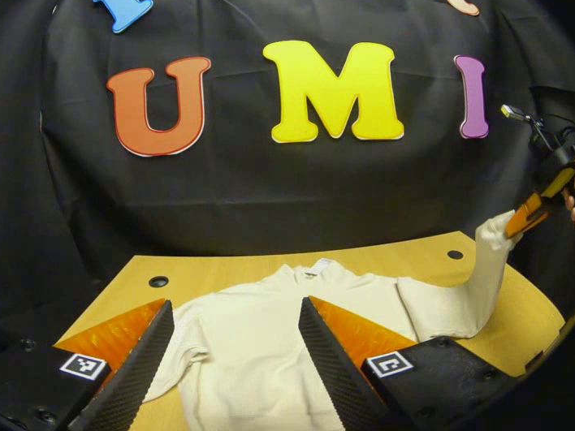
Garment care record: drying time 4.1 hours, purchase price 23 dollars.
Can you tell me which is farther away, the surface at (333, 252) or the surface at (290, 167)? The surface at (333, 252)
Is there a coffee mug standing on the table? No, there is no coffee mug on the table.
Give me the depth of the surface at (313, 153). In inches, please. Approx. 24.6 in
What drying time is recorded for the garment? 4.1 hours
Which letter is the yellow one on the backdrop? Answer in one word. M
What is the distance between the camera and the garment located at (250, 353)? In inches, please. Approx. 14.9 in
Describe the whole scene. A cream long-sleeved garment is spread out on a light wooden table, with one sleeve being lifted by an orange gripper at the right. Two orange and black gripper fingers with small square markers reach in from the bottom. Behind the table hangs a black backdrop decorated with large colorful letters.
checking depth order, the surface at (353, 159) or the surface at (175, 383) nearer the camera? The surface at (175, 383)
